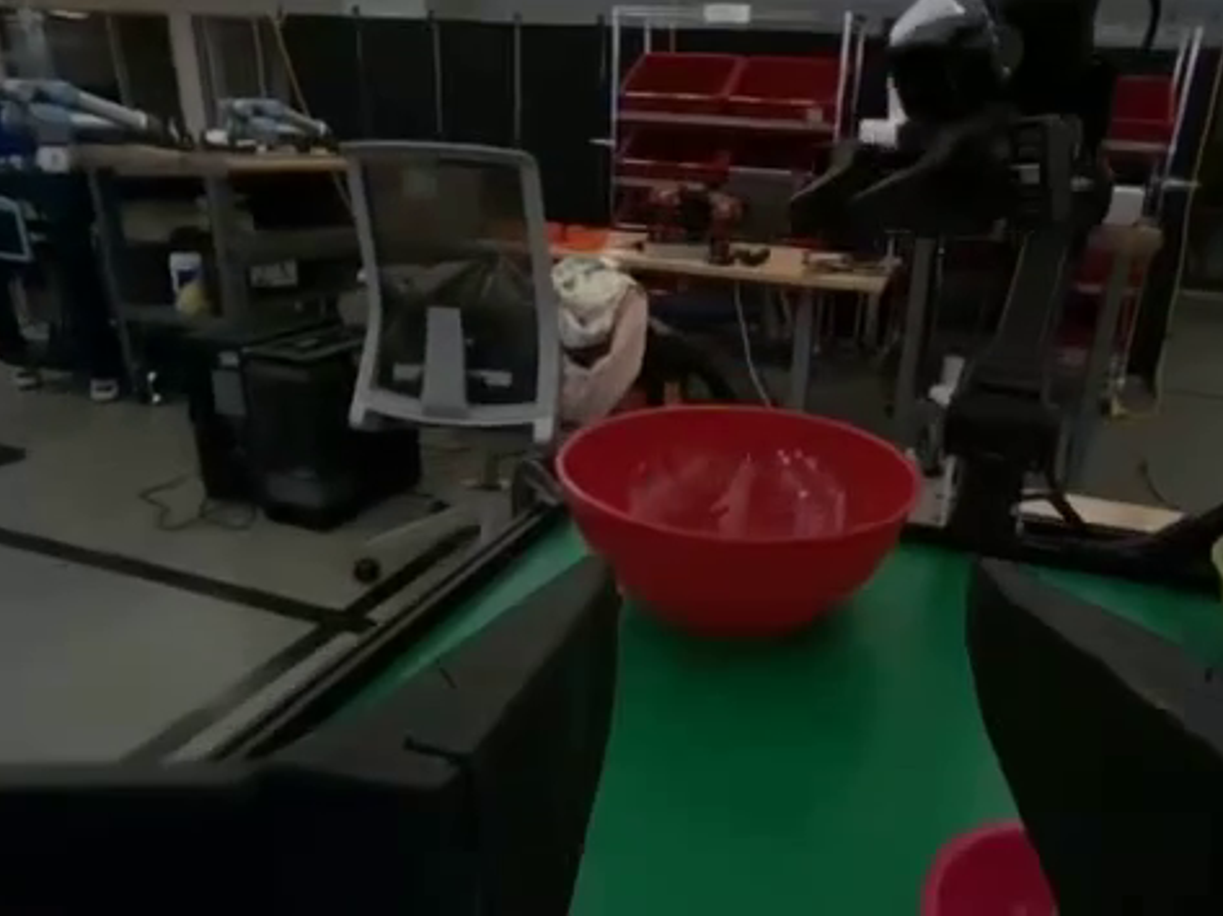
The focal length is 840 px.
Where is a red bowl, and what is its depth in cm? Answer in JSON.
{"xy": [738, 500], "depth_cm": 68.5}
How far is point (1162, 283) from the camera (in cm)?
379.2
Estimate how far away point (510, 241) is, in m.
1.971
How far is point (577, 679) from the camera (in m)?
0.084
